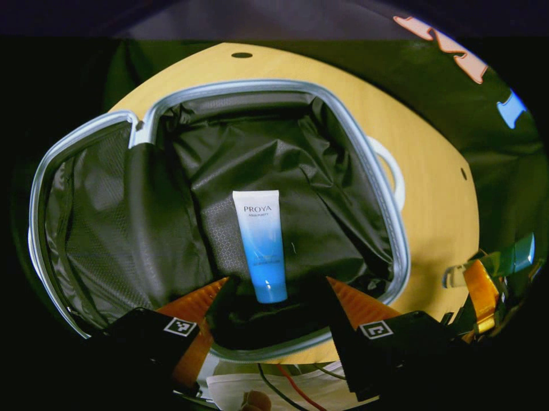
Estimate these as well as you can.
(1) Distance of the open suitcase at (x=373, y=188) from the lens? Measure in cm. Digits only.
Solution: 17.9
(2) Depth estimate for pixel (x=377, y=174), please. Measure in cm. Digits only.
Solution: 17.5
(3) Figure out whether pixel (x=327, y=111) or pixel (x=199, y=293) is nearer the camera.
Solution: pixel (x=199, y=293)
(4) Pixel (x=378, y=309) is how far from the camera? Measure in cm. Digits only.
Solution: 8.0
(5) How far away does pixel (x=347, y=237) sit from the point where this was shot? Measure in cm. Digits only.
Solution: 20.6
